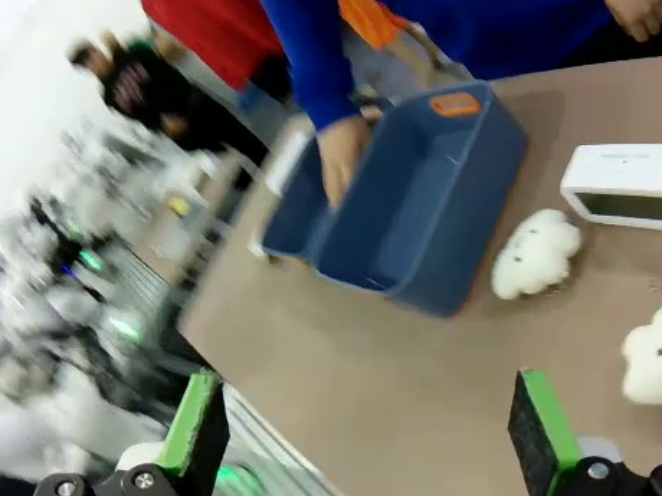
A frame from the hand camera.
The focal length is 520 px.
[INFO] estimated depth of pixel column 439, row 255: 21 in.
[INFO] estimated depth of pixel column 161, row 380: 99 in.
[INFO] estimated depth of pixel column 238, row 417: 43 in.
